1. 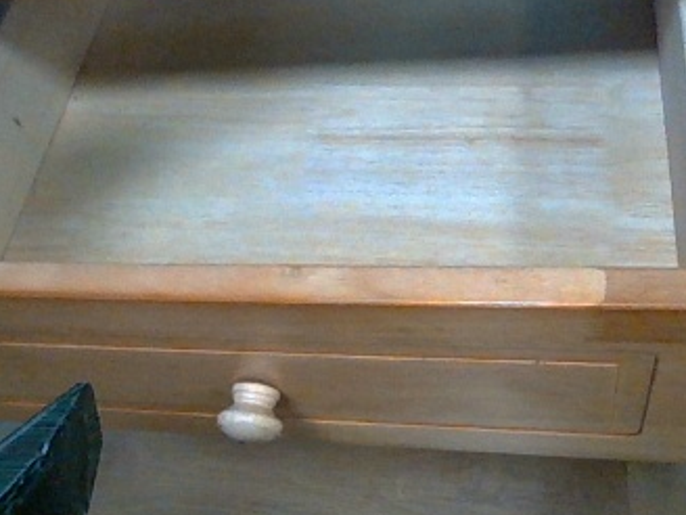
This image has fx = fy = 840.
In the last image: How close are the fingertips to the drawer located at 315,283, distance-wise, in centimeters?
16.0cm.
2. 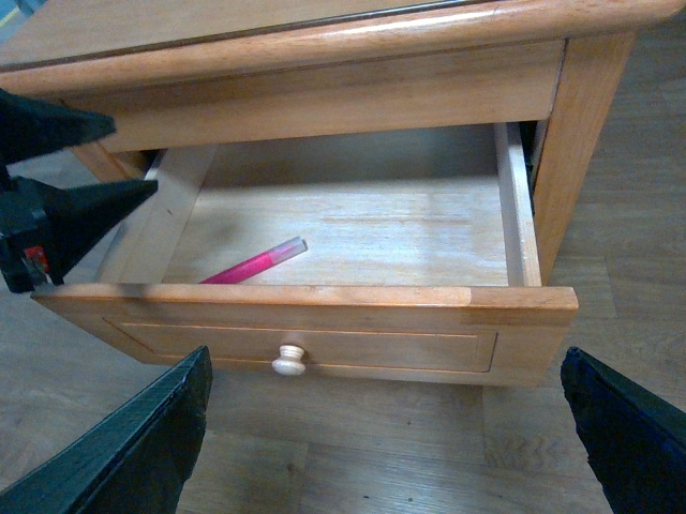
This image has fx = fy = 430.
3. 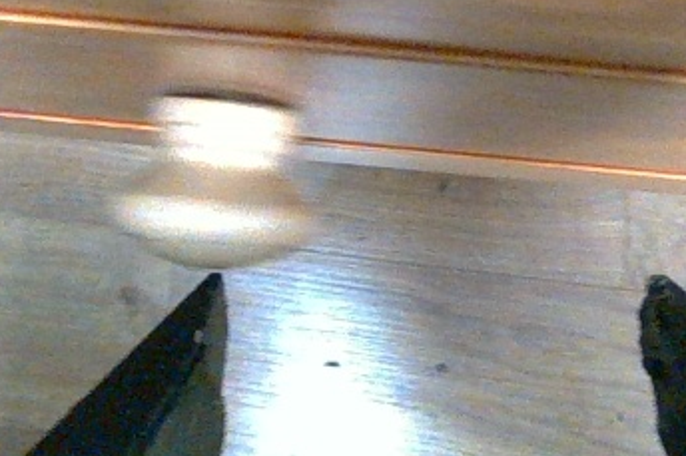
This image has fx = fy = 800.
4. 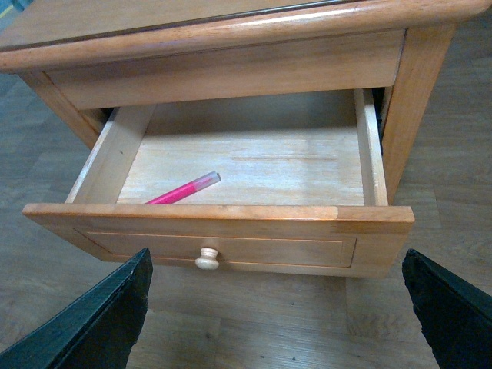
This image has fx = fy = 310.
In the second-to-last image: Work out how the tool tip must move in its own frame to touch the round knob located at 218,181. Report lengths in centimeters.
2.4cm left, 1.6cm up, 0.1cm forward.
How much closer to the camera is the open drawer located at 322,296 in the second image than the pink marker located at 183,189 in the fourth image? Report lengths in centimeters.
15.3cm.
